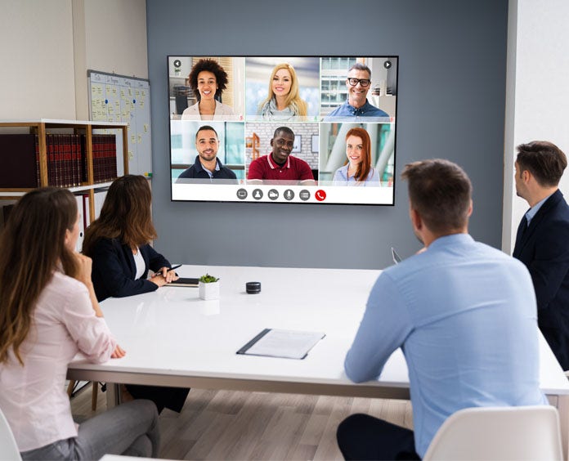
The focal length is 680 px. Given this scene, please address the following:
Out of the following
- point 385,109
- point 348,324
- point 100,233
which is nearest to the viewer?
point 348,324

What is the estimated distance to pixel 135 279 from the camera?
11.6 ft

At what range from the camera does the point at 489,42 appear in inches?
217

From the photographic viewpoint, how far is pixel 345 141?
569cm

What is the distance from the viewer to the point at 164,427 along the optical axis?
358 cm

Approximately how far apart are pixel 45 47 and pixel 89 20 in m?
0.55

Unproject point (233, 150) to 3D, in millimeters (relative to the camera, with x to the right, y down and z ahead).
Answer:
(-439, -685, 5828)

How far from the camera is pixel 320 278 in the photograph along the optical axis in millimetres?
3699

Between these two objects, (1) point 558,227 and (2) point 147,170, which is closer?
(1) point 558,227

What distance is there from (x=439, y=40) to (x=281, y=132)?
1.50m

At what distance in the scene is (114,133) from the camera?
5.29 metres

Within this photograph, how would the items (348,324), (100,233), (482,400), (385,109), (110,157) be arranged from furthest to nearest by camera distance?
(385,109) → (110,157) → (100,233) → (348,324) → (482,400)

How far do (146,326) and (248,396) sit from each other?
1445 mm

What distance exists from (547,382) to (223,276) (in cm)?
198

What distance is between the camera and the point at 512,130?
15.9ft

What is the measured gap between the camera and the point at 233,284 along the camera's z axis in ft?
11.6

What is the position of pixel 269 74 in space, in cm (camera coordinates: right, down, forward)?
(-13, -132, 573)

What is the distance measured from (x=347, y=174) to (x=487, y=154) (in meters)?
1.18

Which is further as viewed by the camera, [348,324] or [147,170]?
[147,170]

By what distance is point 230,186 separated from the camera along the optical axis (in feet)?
19.4

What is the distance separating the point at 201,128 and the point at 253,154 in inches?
19.9

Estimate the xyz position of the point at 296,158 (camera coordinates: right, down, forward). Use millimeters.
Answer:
(101, -608, 5758)

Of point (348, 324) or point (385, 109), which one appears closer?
point (348, 324)
